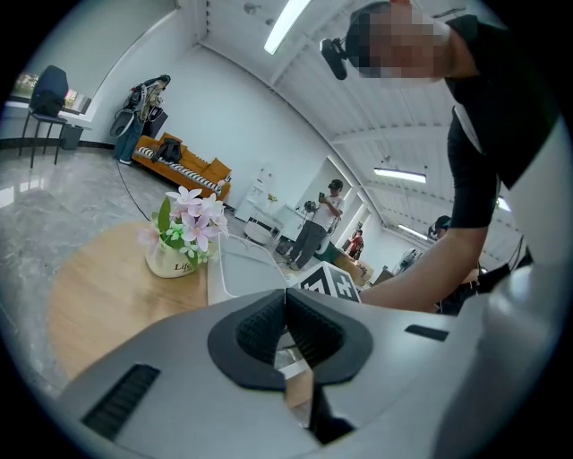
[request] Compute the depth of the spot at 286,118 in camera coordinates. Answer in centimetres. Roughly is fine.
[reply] About 267 centimetres
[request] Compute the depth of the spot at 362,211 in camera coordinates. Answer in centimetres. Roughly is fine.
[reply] About 499 centimetres
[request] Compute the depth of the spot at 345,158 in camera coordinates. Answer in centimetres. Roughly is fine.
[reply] About 343 centimetres
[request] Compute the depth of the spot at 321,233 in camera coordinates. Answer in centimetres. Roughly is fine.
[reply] About 206 centimetres
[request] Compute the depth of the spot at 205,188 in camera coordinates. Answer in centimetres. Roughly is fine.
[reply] About 195 centimetres
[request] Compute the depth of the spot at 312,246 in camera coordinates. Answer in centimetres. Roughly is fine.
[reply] About 211 centimetres
